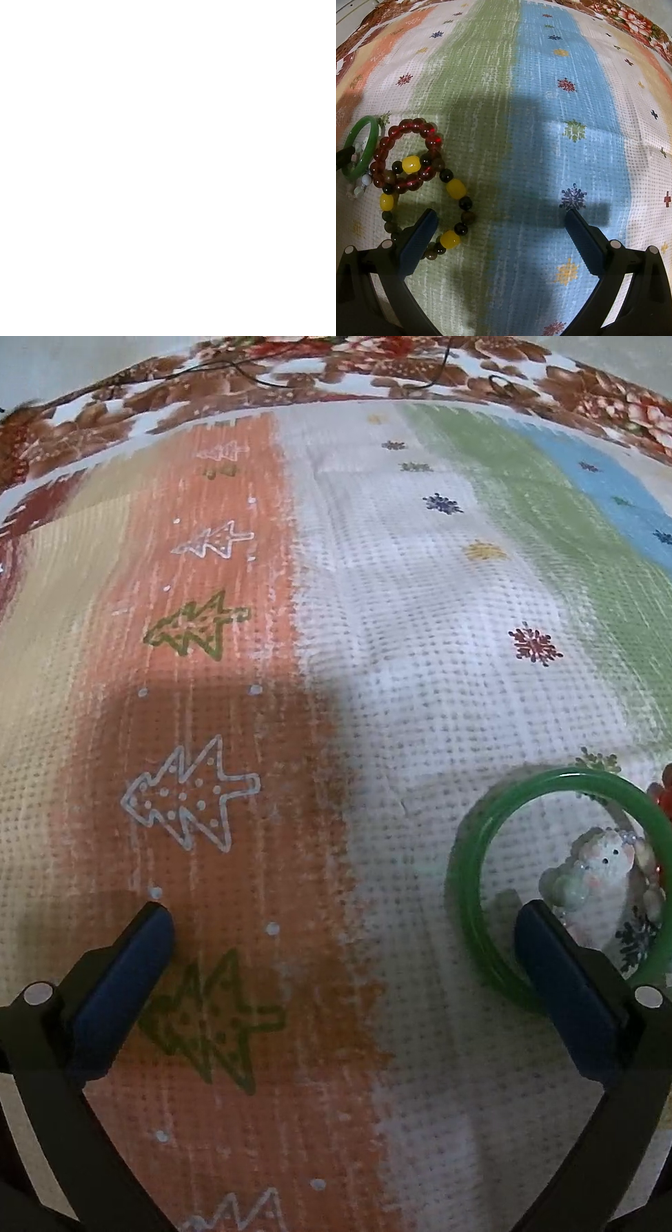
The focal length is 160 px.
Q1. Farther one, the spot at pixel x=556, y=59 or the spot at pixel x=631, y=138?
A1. The spot at pixel x=556, y=59

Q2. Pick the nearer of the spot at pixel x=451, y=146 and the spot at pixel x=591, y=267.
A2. The spot at pixel x=591, y=267

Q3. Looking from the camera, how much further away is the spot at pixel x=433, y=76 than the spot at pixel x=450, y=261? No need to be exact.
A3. 0.05 m

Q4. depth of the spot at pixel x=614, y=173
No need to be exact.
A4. 0.12 m

